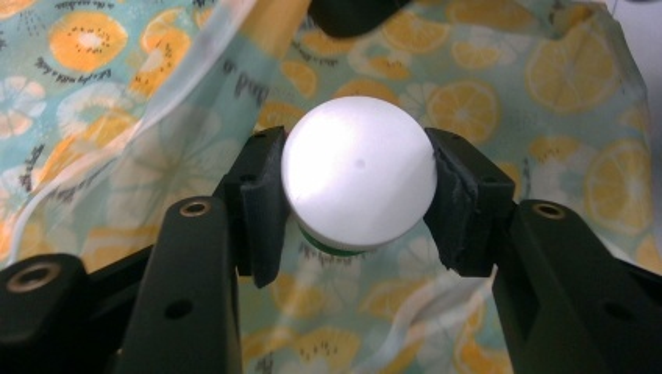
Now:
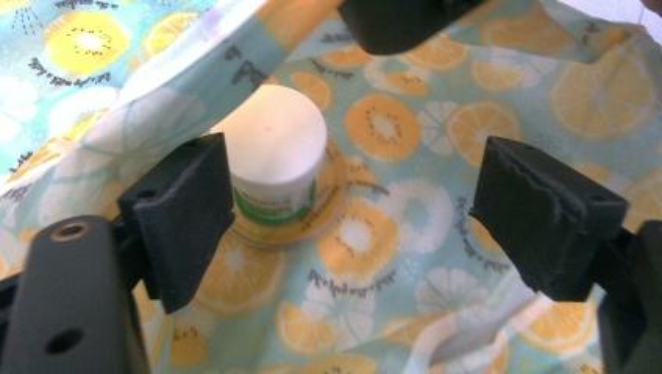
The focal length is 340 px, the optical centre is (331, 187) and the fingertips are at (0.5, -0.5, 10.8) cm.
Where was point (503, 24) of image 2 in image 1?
[463, 2]
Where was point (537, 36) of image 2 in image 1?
[498, 14]
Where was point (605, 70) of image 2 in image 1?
[573, 46]
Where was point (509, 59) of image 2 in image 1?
[487, 38]
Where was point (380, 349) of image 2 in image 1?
[365, 323]
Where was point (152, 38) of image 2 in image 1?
[147, 35]
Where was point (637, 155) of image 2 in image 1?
[602, 126]
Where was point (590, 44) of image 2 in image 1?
[556, 21]
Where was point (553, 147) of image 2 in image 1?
[528, 122]
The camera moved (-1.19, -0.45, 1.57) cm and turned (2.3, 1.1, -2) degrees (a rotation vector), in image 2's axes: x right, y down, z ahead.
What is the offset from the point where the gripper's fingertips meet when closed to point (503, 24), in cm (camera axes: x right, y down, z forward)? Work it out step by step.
Match in image 1: (463, 2)
Lens distortion: small
With the camera's turn undone = (463, 2) rotated by (-2.3, -1.1, 2) degrees = (459, 25)
Parallax in x = 459 - 503 = -44 px
Pixels from centre = 459 - 331 = 128 px
Depth = (focal length · move right - pixels from centre · move ahead) / parallax = (340 · (-1.19) - 128 · 1.57) / (-44) = (-404.6 - 200.96) / (-44) = -605.56 / (-44) = 13.8 cm
Right of the camera = (x - centre x) · depth / focal length = (503 - 331) · 13.8 / 340 = 7.0 cm
Down from the camera = (y - centre y) · depth / focal length = (24 - 187) · 13.8 / 340 = -6.6 cm
From the fingertips = (right, down, depth) - fingertips = (7.0, -6.6, 13.8) - (0.5, -0.5, 10.8) = (6.5, -6.1, 3.0) cm
Would closing now pinch that exact spot? no
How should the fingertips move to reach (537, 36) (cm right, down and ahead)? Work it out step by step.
Match in image 1: (498, 14)
Lens distortion: small
With the camera's turn undone = (498, 14) rotated by (-2.3, -1.1, 2) degrees = (492, 38)
Parallax in x = 492 - 537 = -45 px
Pixels from centre = 492 - 331 = 161 px
Depth = (focal length · move right - pixels from centre · move ahead) / parallax = (340 · (-1.19) - 161 · 1.57) / (-45) = (-404.6 - 252.77) / (-45) = -657.37 / (-45) = 14.6 cm
Right of the camera ≈ 9.0 cm
Down from the camera ≈ -6.6 cm
From the fingertips = (right, down, depth) - fingertips = (9.0, -6.6, 14.6) - (0.5, -0.5, 10.8) = (8.5, -6.1, 3.8) cm
Would closing now pinch that exact spot? no
